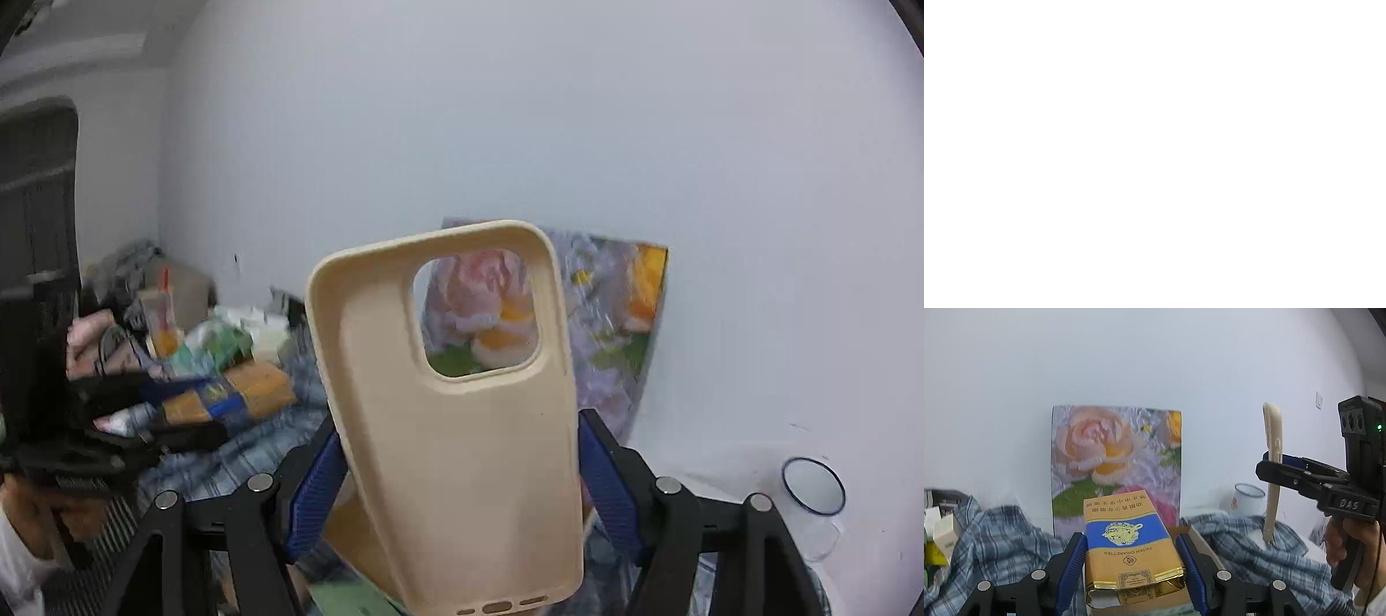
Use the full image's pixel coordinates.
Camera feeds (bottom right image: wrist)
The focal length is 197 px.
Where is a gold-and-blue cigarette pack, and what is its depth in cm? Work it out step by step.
Position in the image: (1131, 551)
Edges: (1085, 555), (1172, 541)
Size in pixels = √((1172 - 1085)² + (555 - 541)²) = 88 px
True size ≈ 5.0 cm
Depth = focal length · true size / size in pixels = 197 · 5.0 / 88 = 11.2 cm
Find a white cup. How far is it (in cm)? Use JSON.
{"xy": [1247, 498], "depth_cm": 50.5}
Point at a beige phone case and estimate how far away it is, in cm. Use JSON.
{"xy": [1274, 435], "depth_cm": 13.3}
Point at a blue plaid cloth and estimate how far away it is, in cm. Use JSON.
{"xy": [1003, 545], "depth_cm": 31.0}
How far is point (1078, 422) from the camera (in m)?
0.402
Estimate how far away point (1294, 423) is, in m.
0.622
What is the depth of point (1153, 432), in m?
0.436
